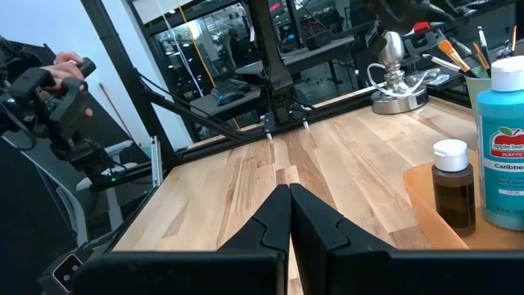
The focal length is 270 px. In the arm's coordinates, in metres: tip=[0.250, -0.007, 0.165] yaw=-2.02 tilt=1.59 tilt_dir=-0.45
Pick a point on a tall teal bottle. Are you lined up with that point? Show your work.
Tall teal bottle: pixel (501, 101)
Spot straight below the gripper: below the image
Gap right in the image ≈ 0.178 m
Gap up in the image ≈ 0.122 m
Image right, in the arm's axes = (cos(yaw), sin(yaw)) = (cos(-2.02), sin(-2.02)) = (-0.434, -0.901)
Image up, in the arm's axes = (-sin(yaw), cos(yaw)) = (0.901, -0.434)
Move = gap right × image right + gap up × image up = 0.178 × (-0.434, -0.901) + 0.122 × (0.901, -0.434) = (0.033, -0.213) m
Goal = tip + move = (0.250, -0.007) + (0.033, -0.213) = (0.283, -0.220) m
Distance to move = √(0.033² + (-0.213)²) = 0.216 m
Lined up (within 0.02 m)? 0.216 ≥ 0.02, so no
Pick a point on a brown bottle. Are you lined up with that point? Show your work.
Brown bottle: pixel (452, 169)
Spot straight below the gripper: below the image
Gap right in the image ≈ 0.137 m
Gap up in the image ≈ 0.130 m
Image right, in the arm's axes = (cos(yaw), sin(yaw)) = (cos(-2.02), sin(-2.02)) = (-0.434, -0.901)
Image up, in the arm's axes = (-sin(yaw), cos(yaw)) = (0.901, -0.434)
Move = gap right × image right + gap up × image up = 0.137 × (-0.434, -0.901) + 0.130 × (0.901, -0.434) = (0.058, -0.180) m
Goal = tip + move = (0.250, -0.007) + (0.058, -0.180) = (0.308, -0.187) m
Distance to move = √(0.058² + (-0.180)²) = 0.189 m
Lined up (within 0.02 m)? 0.189 ≥ 0.02, so no
